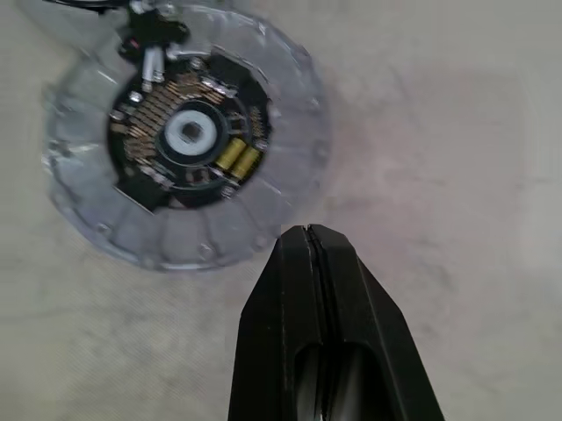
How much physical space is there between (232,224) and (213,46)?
77 millimetres

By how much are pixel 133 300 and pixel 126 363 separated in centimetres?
2.6

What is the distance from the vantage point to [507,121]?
0.515 ft

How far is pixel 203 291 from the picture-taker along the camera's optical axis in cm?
14.5

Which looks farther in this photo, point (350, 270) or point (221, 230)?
point (221, 230)

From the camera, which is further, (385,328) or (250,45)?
(250,45)

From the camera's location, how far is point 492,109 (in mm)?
158

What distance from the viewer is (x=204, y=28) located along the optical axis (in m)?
0.148

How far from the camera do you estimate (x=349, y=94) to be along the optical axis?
6.19 inches

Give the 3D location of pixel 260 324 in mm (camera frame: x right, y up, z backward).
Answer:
(-3, -21, -63)

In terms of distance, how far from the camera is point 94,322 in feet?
0.466

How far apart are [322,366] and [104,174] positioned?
122mm

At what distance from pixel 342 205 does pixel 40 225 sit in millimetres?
129

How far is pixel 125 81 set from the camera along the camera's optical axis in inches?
5.74

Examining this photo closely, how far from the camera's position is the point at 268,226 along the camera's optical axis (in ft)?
0.479

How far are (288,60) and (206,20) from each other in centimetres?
3.8

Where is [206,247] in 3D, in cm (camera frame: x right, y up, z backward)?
(-2.9, -1.6, -14.4)

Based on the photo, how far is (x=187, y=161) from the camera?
0.146 m

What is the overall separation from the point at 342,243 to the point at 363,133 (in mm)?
89

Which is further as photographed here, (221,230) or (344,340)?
(221,230)

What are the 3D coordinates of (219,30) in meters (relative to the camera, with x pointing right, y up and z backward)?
(-0.024, 0.077, -0.148)
